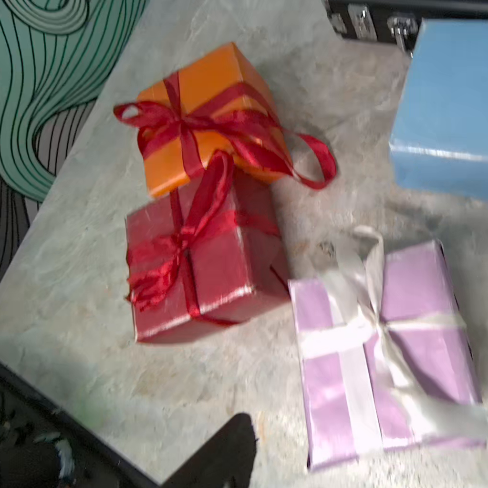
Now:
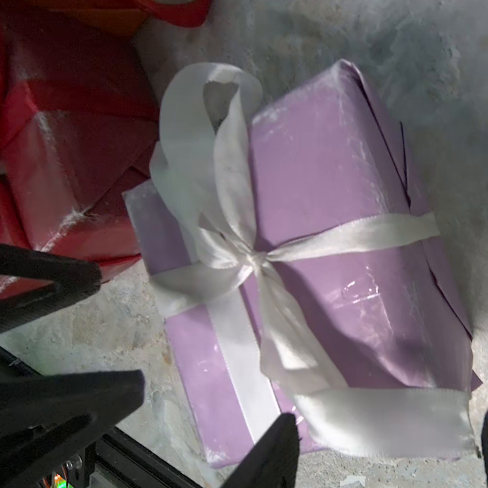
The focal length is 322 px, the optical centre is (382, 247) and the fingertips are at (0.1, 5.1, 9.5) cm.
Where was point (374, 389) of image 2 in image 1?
[442, 402]
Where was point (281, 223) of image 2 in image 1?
[394, 309]
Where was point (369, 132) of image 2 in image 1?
[445, 273]
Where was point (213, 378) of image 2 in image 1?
[332, 399]
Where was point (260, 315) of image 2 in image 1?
[375, 358]
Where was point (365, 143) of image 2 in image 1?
[444, 278]
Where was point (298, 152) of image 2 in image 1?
[410, 276]
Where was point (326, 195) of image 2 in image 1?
[422, 299]
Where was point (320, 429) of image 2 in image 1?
[416, 419]
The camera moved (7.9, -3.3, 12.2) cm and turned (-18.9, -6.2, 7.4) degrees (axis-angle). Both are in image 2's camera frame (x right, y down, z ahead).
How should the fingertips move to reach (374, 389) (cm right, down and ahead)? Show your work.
Same point in image 1: (442, 402)
Lens distortion: small, but non-square pixels can throw off triangulation
Depth ≈ 11.5 cm
Right of the camera ≈ -0.3 cm
Down from the camera ≈ 4.7 cm
From the fingertips = (right, down, depth) - fingertips = (-0.3, 4.7, 11.5) - (0.1, 5.1, 9.5) = (-0.4, -0.4, 2.0) cm
Between the fingers? no
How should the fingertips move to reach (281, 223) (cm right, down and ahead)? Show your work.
Same point in image 1: (394, 309)
Lens distortion: small
With the camera's turn undone = (394, 309) rotated by (18.9, 6.2, -7.4) degrees = (430, 198)
Shift in x = 430 - 281 = 149 px
Pixels from centre = 430 - 382 = 48 px
Depth = (focal length · move right - pixels from centre · move ahead) / shift = (322 · 7.9 - 48 · 12.2) / 149 = (2543.8 - 585.6) / 149 = 1958.2 / 149 = 13.1 cm
Right of the camera = (x - centre x) · depth / focal length = (281 - 382) · 13.1 / 322 = -4.1 cm
Down from the camera = (y - centre y) · depth / focal length = (223 - 247) · 13.1 / 322 = -1.0 cm
From the fingertips = (right, down, depth) - fingertips = (-4.1, -1.0, 13.1) - (0.1, 5.1, 9.5) = (-4.2, -6.1, 3.6) cm
Between the fingers? no
